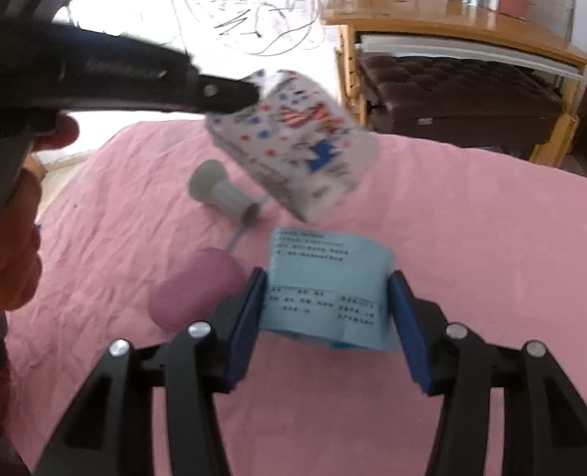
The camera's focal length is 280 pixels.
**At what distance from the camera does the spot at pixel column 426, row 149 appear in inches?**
approximately 7.7 inches

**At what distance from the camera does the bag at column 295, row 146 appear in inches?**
approximately 4.9 inches

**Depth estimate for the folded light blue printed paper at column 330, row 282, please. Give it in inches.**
approximately 4.2 inches

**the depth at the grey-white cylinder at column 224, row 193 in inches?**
approximately 7.0 inches

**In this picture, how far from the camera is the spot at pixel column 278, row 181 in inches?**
approximately 4.9 inches

